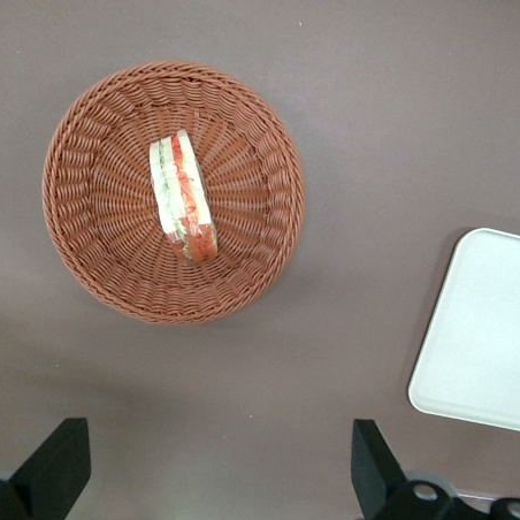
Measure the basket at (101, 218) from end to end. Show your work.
True span ~ 28.8 cm
Edges: (173, 62), (173, 323)
Span in the image = 323 - 62 = 261 px
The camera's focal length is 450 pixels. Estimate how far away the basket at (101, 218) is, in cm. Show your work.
Depth = focal length * true span / span in the image = 450 * 28.8 / 261 = 49.7 cm
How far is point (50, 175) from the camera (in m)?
0.490
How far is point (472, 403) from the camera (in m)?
0.631
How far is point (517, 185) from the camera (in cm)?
55.7
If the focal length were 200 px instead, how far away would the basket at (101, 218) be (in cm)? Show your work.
Depth = focal length * true span / span in the image = 200 * 28.8 / 261 = 22.1 cm
